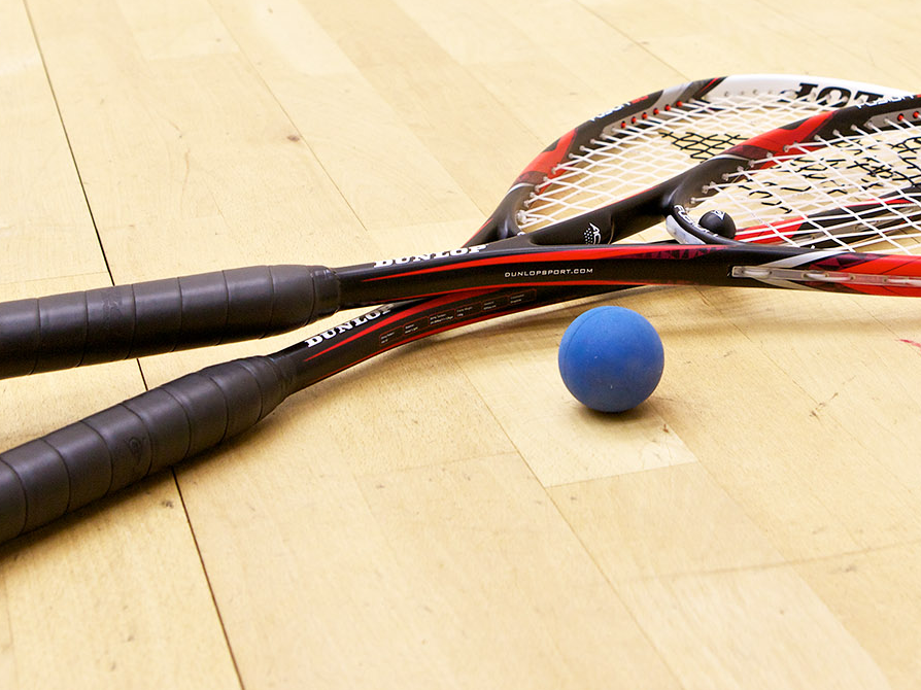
The ribbed rubber grip at (x=106, y=325) appears at a camera distance of 87.5cm.
In camera coordinates, the racket with red and black frame at (x=265, y=308) has a depth of 90.9cm.
Pixel (x=14, y=234) sits 111.5cm from the camera.
Pixel (x=337, y=585) lies at roughly 83.6cm from the camera.
By my estimate, the blue rubber ball at (x=611, y=358) is 91.6cm from the camera.
Pixel (x=440, y=317) is at a depth of 98.2cm.
